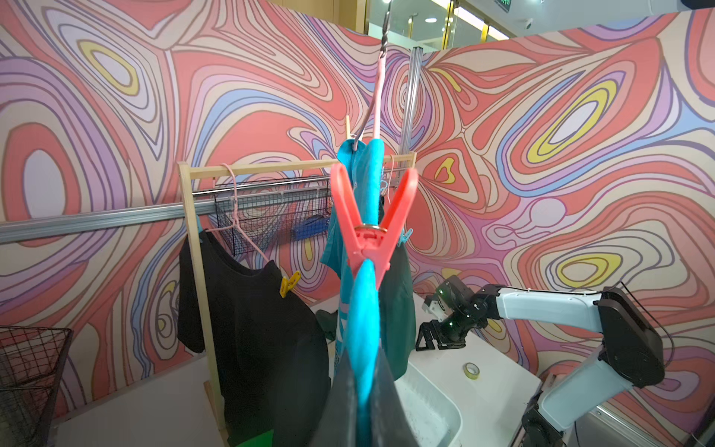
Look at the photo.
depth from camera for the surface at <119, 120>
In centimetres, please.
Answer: Maybe 54.2 cm.
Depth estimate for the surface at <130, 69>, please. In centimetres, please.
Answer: 53.2 cm, roughly.
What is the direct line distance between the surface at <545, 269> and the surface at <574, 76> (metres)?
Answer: Best guess: 0.511 m.
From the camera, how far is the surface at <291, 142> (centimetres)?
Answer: Roughly 81.5 cm from the viewpoint.
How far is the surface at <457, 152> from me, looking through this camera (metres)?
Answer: Roughly 0.939 m from the viewpoint.
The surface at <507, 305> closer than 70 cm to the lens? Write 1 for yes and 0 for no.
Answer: 1
